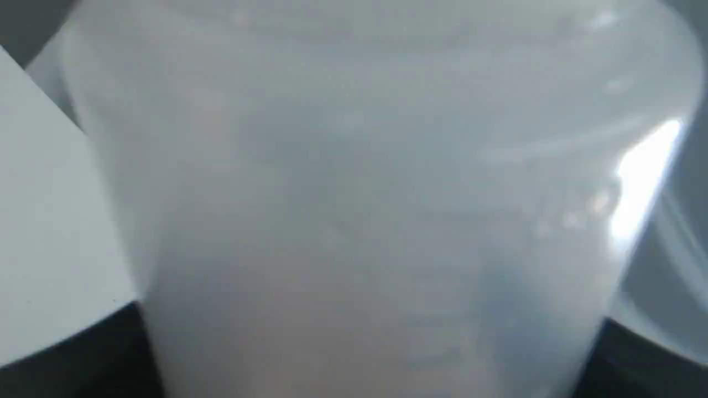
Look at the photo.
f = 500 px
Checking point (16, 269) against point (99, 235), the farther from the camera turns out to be point (99, 235).
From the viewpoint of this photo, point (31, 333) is 289 mm away.
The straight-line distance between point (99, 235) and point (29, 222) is 46 mm.
